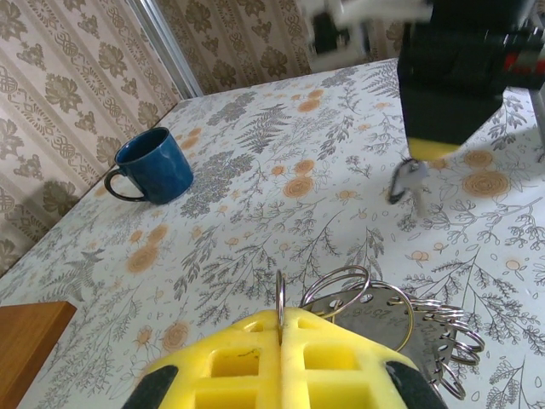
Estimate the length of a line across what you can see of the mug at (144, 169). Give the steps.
True size ≈ 11.0 cm
Opposite edges: (128, 142), (163, 203)
Size in the image = √((163 − 128)² + (203 − 142)²) = 70 px
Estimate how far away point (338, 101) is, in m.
0.55
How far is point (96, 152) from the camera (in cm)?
67.1
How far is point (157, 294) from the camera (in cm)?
36.9
